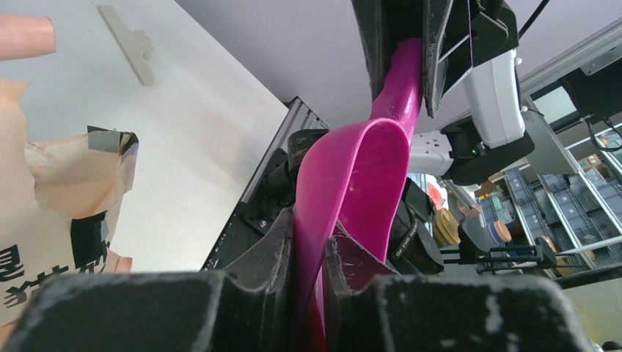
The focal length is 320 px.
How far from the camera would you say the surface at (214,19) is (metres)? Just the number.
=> 0.708
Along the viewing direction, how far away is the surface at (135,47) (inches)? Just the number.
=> 20.0
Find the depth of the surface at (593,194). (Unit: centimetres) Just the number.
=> 360.1
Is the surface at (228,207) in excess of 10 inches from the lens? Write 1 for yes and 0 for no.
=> 1
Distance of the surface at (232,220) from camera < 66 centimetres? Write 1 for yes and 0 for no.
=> 1
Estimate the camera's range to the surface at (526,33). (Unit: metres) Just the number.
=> 0.600
